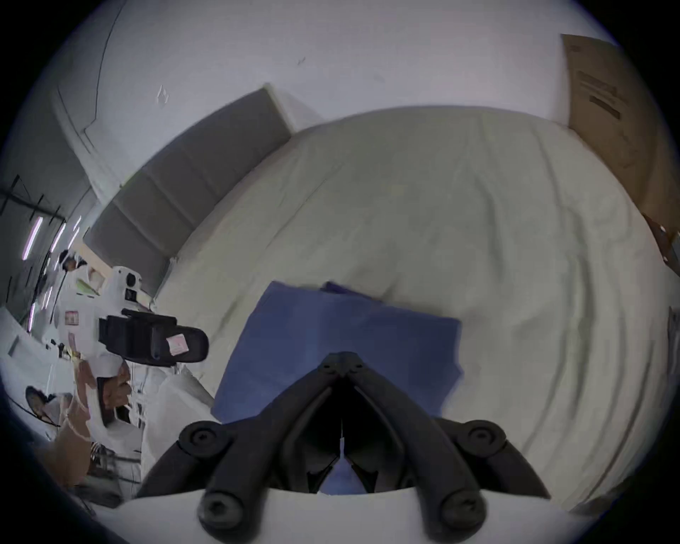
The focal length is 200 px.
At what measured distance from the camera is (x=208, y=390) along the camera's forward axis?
0.228 meters

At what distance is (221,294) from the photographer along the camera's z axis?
0.340 meters

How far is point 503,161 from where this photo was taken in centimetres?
29.3

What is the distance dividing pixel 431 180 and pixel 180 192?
810 mm

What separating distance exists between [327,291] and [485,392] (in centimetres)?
21.5

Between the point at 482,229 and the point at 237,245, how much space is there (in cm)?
47.2

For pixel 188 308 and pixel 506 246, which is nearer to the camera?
pixel 506 246

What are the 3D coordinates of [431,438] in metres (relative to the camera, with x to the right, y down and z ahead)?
(0.028, 0.050, 0.043)

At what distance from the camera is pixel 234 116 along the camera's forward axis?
2.131ft

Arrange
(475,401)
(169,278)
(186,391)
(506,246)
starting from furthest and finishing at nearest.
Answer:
(169,278) > (186,391) > (506,246) > (475,401)

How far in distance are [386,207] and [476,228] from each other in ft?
0.490

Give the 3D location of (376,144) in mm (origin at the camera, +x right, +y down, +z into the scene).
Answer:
(103, -362, 490)

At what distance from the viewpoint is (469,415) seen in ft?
0.420

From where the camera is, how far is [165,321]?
0.467 feet

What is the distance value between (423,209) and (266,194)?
1.445ft

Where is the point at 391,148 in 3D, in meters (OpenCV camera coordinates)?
(0.133, -0.317, 0.444)

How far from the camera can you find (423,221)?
0.274m

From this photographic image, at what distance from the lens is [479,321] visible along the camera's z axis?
0.174m

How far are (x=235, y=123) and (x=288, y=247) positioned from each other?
0.808 m

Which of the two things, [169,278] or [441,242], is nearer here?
[441,242]

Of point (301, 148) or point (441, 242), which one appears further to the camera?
point (301, 148)

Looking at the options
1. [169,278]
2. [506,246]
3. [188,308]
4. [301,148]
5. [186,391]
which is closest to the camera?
[506,246]

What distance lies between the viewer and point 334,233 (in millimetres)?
323
